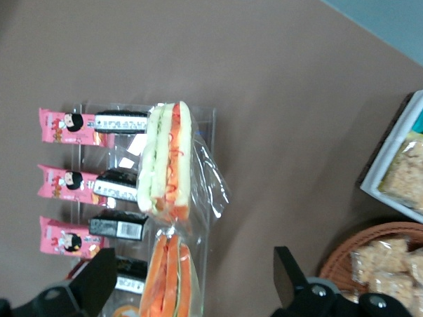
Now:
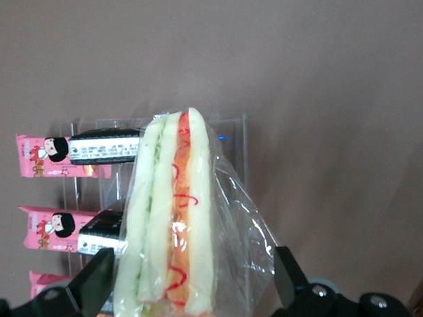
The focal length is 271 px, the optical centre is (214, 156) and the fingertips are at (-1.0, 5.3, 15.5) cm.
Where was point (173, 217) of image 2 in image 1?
[169, 161]
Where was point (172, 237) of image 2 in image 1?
[168, 172]
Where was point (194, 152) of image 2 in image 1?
[182, 127]
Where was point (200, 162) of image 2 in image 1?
[186, 133]
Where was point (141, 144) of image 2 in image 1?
[148, 121]
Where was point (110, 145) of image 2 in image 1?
[124, 121]
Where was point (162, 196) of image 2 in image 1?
[162, 150]
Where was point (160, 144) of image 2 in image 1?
[161, 122]
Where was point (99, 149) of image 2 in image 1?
[116, 123]
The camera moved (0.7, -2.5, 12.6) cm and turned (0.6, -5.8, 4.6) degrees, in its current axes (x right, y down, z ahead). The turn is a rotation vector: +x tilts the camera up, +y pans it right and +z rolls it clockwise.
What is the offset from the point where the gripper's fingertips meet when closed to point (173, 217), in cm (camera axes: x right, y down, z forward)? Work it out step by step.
Same point in image 1: (169, 161)
Lens distortion: small
Without the rotation = (169, 161) rotated by (-0.6, 5.8, -4.6) degrees = (197, 166)
Disparity in y = 166 - 217 = -51 px
Pixels from centre = 166 - 156 = 10 px
Depth = (focal length * move down - pixels from centre * move ahead) / disparity = (271 * (-2.5) - 10 * 12.6) / (-51) = (-677.5 - 126) / (-51) = -803.5 / (-51) = 15.8 cm
Right of the camera = (x - centre x) * depth / focal length = (173 - 214) * 15.8 / 271 = -2.4 cm
Down from the camera = (y - centre y) * depth / focal length = (217 - 156) * 15.8 / 271 = 3.6 cm
From the fingertips = (right, down, depth) - fingertips = (-2.4, 3.6, 15.8) - (-1.0, 5.3, 15.5) = (-1.4, -1.7, 0.3) cm
Between the fingers? maybe
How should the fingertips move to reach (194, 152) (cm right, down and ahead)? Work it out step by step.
Same point in image 1: (182, 127)
Lens distortion: small, but the point shifts too little to triangulate reliably
Estimated depth ≈ 18.3 cm
Right of the camera = (x - centre x) * depth / focal length = (194 - 214) * 18.3 / 271 = -1.4 cm
Down from the camera = (y - centre y) * depth / focal length = (152 - 156) * 18.3 / 271 = -0.3 cm
From the fingertips = (right, down, depth) - fingertips = (-1.4, -0.3, 18.3) - (-1.0, 5.3, 15.5) = (-0.4, -5.6, 2.8) cm
Between the fingers? no
